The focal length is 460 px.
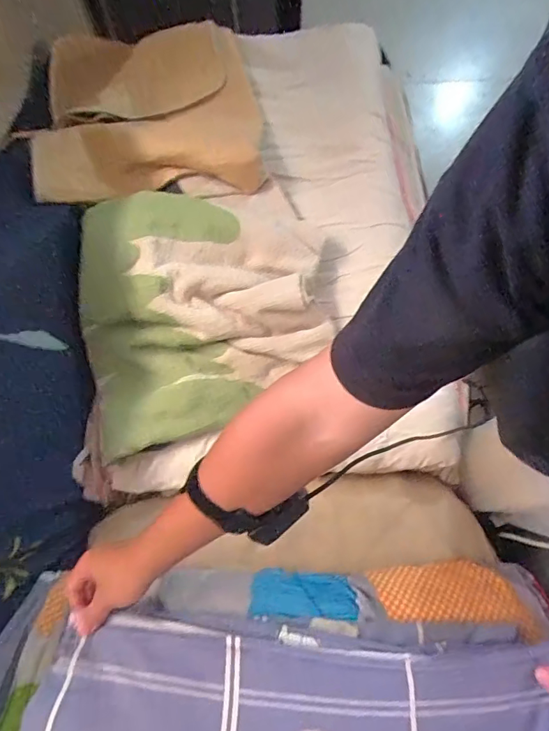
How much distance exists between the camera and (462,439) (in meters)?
0.650

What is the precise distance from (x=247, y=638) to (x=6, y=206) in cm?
72.9

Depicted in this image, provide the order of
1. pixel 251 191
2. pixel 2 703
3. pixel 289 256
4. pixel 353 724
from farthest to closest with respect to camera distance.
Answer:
pixel 251 191, pixel 289 256, pixel 2 703, pixel 353 724

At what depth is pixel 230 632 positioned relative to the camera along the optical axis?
47.9cm

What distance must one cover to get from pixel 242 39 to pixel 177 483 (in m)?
0.858

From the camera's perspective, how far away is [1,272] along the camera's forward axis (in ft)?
2.418

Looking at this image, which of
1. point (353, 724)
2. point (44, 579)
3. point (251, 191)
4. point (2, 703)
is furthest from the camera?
point (251, 191)

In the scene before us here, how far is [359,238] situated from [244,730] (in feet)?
2.287

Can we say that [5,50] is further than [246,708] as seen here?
Yes

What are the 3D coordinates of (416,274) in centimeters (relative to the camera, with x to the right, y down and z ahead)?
(8.4, -5.4, 27.1)

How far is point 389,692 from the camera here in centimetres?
44.7

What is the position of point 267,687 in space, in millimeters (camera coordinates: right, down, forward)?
(-7, 319, 450)

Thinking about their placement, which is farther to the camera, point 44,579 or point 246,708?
point 44,579

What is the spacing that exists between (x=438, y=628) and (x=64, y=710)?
399 mm

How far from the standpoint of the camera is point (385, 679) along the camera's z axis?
451 mm

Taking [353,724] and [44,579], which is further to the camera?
[44,579]

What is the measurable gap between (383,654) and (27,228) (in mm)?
792

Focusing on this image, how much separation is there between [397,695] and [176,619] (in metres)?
0.238

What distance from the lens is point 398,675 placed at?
1.481 feet

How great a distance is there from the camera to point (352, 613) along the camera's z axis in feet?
1.700

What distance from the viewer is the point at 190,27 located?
3.013 ft

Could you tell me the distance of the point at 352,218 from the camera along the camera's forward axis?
82.9cm

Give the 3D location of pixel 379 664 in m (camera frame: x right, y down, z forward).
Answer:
(0.105, 0.299, 0.457)
